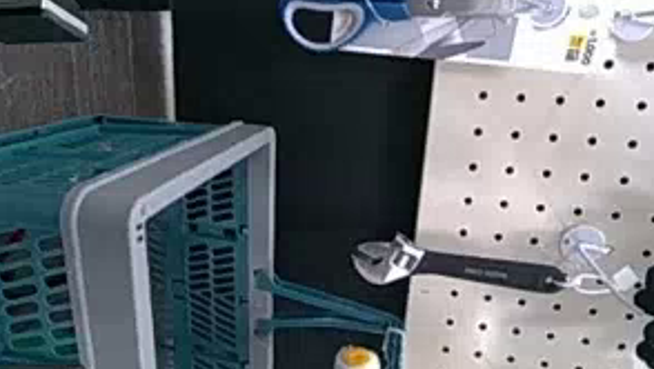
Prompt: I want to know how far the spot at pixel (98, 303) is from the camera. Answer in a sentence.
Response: From the viewpoint of this photo, the spot at pixel (98, 303) is 19.0 centimeters away.

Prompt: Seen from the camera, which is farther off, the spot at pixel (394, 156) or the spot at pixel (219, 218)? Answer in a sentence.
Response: For the spot at pixel (394, 156) versus the spot at pixel (219, 218), the deeper object is the spot at pixel (394, 156).

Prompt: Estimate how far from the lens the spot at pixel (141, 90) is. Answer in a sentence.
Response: The distance from the camera to the spot at pixel (141, 90) is 45.7 centimeters.

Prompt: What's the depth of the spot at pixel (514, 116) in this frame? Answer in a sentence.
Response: The distance between the lens and the spot at pixel (514, 116) is 39.0 centimeters.

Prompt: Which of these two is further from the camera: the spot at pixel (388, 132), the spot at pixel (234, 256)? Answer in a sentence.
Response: Checking the spot at pixel (388, 132) against the spot at pixel (234, 256), the farther from the camera turns out to be the spot at pixel (388, 132).

